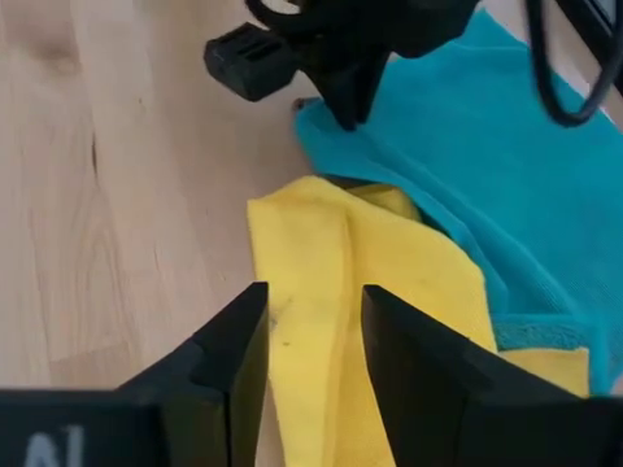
As far as I can tell, pixel (x=164, y=337) is 23.7 centimetres from the camera.
Between pixel (x=356, y=27) and pixel (x=268, y=190), the one that lies farther from the camera is pixel (x=268, y=190).
Measured from the camera, pixel (x=330, y=240) is 27.4 centimetres away.
From the viewpoint of this photo, pixel (x=161, y=269) is 25.1 centimetres away.
Pixel (x=0, y=109) sits 26.2 centimetres from the camera.
A string stretched from pixel (x=451, y=232) to pixel (x=0, y=109) would measure 31.5 centimetres.
